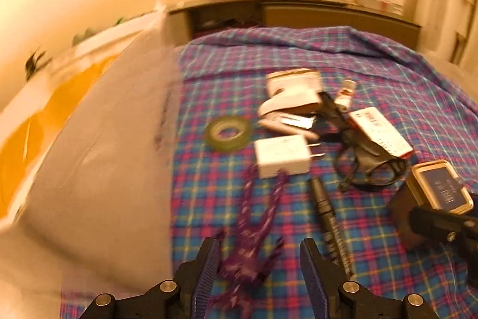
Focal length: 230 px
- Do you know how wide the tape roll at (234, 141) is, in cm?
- 4.9cm
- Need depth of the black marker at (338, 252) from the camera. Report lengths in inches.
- 5.4in
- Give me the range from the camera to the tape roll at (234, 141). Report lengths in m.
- 0.211m
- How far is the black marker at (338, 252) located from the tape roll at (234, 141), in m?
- 0.135m
